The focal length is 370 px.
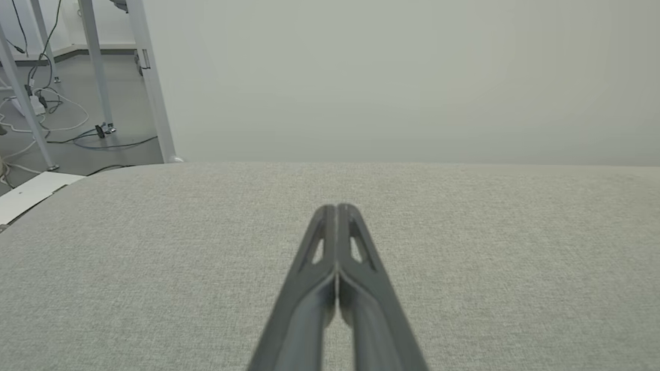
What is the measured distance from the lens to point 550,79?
63.1 centimetres

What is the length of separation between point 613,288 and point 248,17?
60.6 cm

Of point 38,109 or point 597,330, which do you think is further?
point 38,109

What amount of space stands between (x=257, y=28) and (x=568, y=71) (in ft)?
1.756

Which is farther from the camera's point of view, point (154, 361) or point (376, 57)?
point (376, 57)

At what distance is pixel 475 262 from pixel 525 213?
0.105m

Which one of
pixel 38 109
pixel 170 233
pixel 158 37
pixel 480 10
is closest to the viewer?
pixel 170 233

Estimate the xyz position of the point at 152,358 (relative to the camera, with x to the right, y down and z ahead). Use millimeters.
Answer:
(-115, 112, 229)

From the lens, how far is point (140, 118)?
171.0 cm

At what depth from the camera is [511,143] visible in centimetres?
69.4

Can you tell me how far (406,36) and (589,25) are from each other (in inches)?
11.48

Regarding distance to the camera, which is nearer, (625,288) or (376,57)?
(625,288)

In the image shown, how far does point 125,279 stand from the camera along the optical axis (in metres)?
0.287

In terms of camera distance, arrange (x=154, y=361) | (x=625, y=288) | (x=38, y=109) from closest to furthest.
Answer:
(x=154, y=361) < (x=625, y=288) < (x=38, y=109)

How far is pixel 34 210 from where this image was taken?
1.344 feet

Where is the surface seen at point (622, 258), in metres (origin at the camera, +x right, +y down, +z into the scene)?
(0.248, 0.062, 0.306)

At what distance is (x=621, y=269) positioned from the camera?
29.3 cm

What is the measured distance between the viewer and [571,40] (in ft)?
1.957

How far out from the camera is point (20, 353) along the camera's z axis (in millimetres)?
231

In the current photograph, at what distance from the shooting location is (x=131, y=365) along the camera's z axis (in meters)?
0.225

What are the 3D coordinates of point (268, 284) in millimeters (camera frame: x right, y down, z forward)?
(-47, 77, 280)

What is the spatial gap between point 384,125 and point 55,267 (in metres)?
0.551

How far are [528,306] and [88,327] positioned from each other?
1.035 feet
